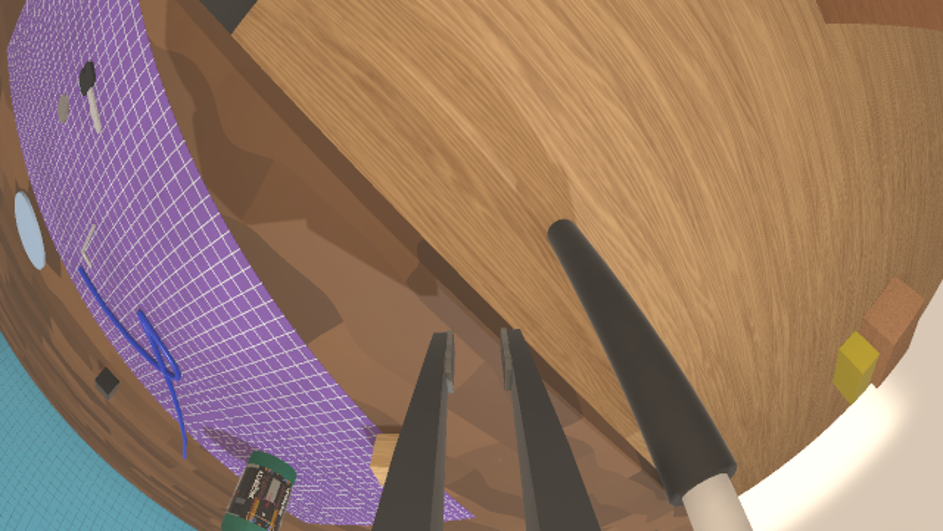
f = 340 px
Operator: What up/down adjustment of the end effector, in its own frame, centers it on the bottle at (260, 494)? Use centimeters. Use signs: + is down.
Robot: 17.2
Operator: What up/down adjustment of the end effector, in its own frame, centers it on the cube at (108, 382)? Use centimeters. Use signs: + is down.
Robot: 11.5
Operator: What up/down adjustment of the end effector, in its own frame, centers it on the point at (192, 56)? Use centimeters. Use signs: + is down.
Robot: -13.3
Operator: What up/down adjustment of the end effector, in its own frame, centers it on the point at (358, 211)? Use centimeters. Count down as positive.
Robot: -4.7
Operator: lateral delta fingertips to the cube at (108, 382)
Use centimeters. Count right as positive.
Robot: -39.8
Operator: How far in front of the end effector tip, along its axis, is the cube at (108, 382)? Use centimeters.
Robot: 1.6
